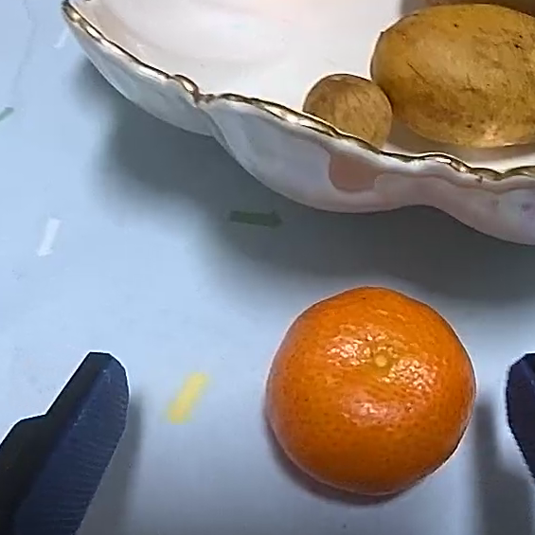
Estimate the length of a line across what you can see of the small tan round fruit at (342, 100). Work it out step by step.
Physical size ≈ 2.4 cm
Edge pixels: (313, 88), (391, 121)
Size in the image = √((391 − 313)² + (121 − 88)²) = 85 px
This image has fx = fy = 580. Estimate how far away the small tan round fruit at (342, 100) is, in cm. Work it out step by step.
Distance from the camera = focal length × physical size / size in the image = 580 × 2.4 / 85 = 16.4 cm
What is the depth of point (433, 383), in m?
0.109
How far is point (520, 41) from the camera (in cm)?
16.2
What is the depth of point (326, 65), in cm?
20.9
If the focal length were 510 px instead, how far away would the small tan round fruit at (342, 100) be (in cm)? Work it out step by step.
Distance from the camera = focal length × physical size / size in the image = 510 × 2.4 / 85 = 14.4 cm
